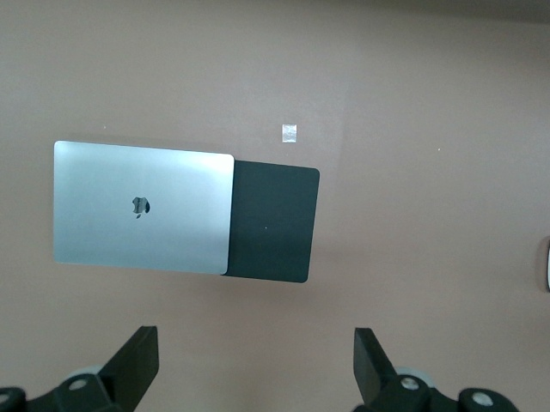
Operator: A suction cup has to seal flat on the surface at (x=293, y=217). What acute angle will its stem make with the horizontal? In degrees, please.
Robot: 89
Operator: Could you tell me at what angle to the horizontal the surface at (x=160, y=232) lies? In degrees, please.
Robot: 1
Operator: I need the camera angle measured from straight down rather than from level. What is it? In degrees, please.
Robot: 7
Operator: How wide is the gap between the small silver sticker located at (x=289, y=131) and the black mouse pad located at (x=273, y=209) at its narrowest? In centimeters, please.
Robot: 4.0
